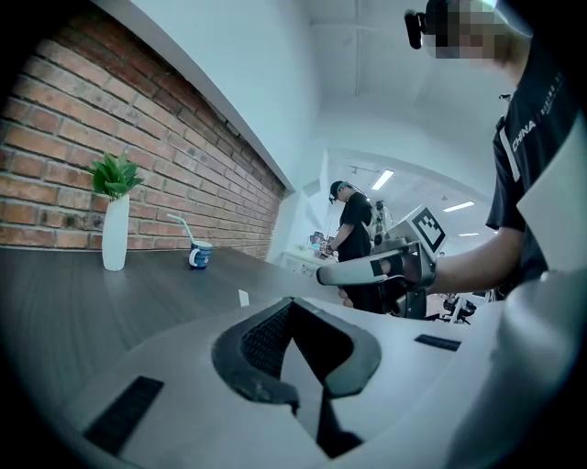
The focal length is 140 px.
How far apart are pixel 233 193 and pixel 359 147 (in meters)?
1.562

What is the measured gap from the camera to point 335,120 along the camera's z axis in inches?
60.10

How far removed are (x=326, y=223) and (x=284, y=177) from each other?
3660 millimetres

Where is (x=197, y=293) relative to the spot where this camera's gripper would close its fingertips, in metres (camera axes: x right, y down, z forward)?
(-0.262, 0.112, 0.199)

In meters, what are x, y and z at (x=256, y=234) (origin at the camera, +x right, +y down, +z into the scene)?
(-0.329, 0.027, 1.222)

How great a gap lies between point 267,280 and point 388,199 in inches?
198.32

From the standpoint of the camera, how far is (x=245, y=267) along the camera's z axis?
620 millimetres

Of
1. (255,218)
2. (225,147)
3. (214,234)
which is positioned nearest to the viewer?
(225,147)

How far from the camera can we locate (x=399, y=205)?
4.150 meters

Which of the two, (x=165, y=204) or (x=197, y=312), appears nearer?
(x=197, y=312)

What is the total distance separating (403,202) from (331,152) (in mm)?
3902

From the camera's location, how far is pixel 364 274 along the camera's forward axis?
0.142m

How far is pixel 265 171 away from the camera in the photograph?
3.548 feet

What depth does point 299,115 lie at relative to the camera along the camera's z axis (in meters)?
1.070

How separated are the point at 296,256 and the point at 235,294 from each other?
3.437 ft

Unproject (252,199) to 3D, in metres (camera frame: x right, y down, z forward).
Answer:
(-0.310, -0.254, 1.031)

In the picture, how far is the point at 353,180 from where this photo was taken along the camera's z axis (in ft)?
12.544

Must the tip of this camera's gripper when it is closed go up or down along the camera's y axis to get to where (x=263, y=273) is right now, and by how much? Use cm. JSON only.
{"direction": "down", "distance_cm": 14.1}

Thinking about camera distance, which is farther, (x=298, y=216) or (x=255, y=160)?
(x=298, y=216)

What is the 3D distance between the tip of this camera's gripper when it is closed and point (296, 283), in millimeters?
536

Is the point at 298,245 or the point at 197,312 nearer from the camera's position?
the point at 197,312

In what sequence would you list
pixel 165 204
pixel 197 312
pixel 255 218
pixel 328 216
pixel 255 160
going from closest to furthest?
pixel 197 312 < pixel 165 204 < pixel 255 160 < pixel 255 218 < pixel 328 216

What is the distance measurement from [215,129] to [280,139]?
49.6 cm

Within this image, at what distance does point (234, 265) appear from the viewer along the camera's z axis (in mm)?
607

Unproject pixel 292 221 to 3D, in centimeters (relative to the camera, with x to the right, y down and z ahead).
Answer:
(-0.8, -12.0, 152.8)

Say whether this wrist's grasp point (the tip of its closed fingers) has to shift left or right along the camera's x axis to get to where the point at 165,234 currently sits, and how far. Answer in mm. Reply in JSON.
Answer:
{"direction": "left", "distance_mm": 543}

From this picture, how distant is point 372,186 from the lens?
371.9 centimetres
